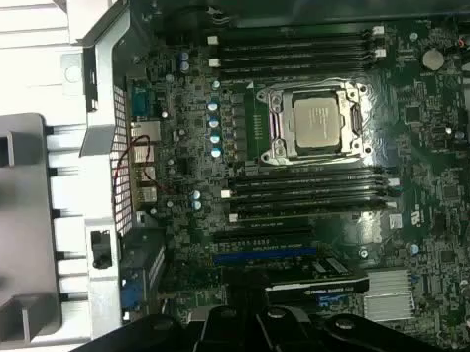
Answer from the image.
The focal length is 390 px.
width across the CPU (centimetres): 4.0
